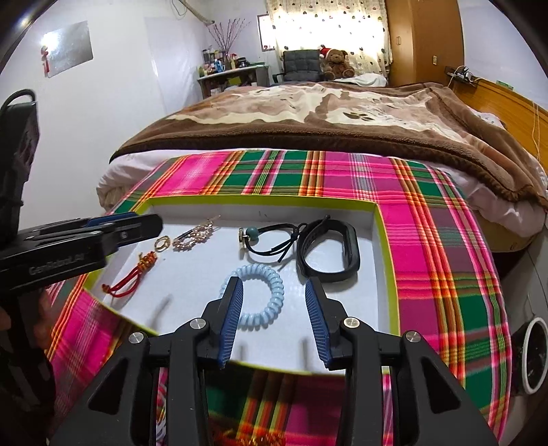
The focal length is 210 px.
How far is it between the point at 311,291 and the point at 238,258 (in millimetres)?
104

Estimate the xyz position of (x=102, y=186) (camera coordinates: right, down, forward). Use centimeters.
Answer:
(-64.2, -16.6, 59.0)

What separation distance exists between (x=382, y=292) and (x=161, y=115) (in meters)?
2.074

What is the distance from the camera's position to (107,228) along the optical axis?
102 millimetres

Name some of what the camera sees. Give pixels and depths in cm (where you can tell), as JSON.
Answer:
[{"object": "red knotted cord", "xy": [132, 275]}, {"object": "gold ring", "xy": [162, 243]}, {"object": "gold rhinestone hair clip", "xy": [194, 236], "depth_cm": 22.0}, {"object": "round charm", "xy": [271, 240], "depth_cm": 20.6}, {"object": "black wristband", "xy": [331, 252], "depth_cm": 18.7}, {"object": "light blue coil hair tie", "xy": [262, 293]}]

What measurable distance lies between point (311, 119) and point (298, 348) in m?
0.679

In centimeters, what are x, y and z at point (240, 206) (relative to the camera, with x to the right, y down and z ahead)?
(-3.4, -2.5, 22.1)

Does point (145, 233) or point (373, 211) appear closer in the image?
point (145, 233)

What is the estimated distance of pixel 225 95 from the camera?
1.145 meters

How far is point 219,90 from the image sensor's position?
2.018 metres

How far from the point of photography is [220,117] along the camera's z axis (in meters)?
0.737

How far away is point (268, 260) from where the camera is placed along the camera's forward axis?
19.0 cm

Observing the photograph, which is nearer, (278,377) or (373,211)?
(278,377)

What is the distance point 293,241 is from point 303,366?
0.104 meters

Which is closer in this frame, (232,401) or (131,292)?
(232,401)

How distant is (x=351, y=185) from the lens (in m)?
0.261

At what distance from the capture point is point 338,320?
78 mm

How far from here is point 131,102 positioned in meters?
1.155
